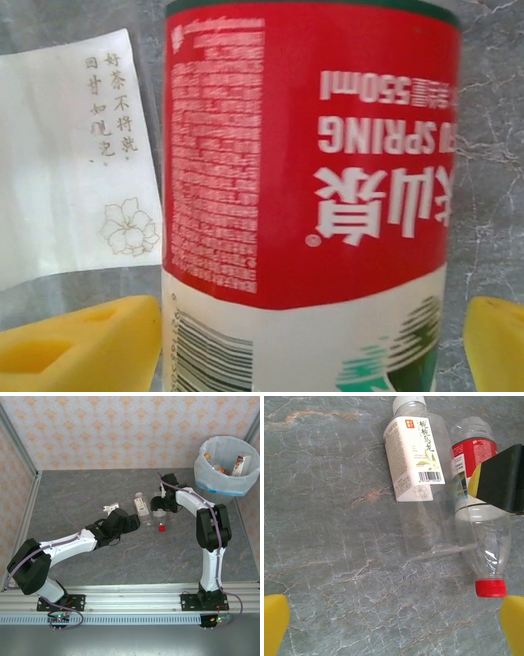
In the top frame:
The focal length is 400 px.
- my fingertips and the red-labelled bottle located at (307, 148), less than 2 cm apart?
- no
